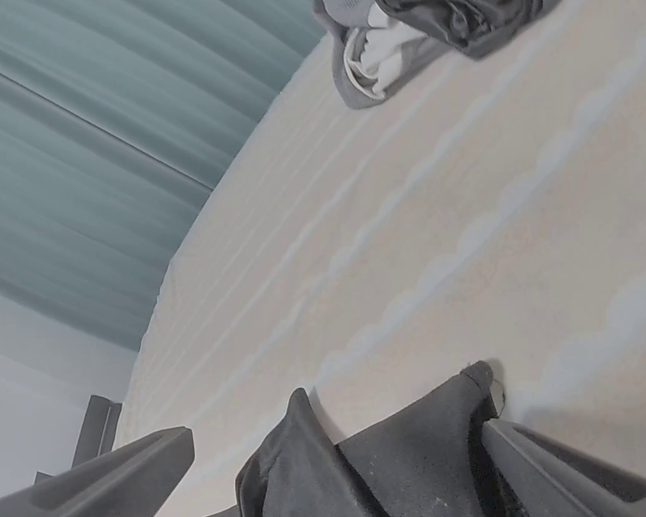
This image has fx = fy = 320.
[request] Is the spot at (402, 248) at less than 12 cm from the camera? Write 1 for yes and 0 for no.
[reply] 0
[request] What distance separates the spot at (274, 10) from the camera in cm?
[reply] 115.1 cm
[request] does the spot at (284, 474) exceed 30 cm in distance from the camera
Write 1 for yes and 0 for no.
[reply] 0
[request] Say the depth of the spot at (583, 113). Answer in cm.
[reply] 12.3 cm
[request] Looking at this photo, what's the depth of the spot at (405, 45) in cm?
[reply] 25.6 cm
[request] Find the distance between the spot at (583, 113) and the spot at (99, 46). Answer in cm.
[reply] 171.8 cm
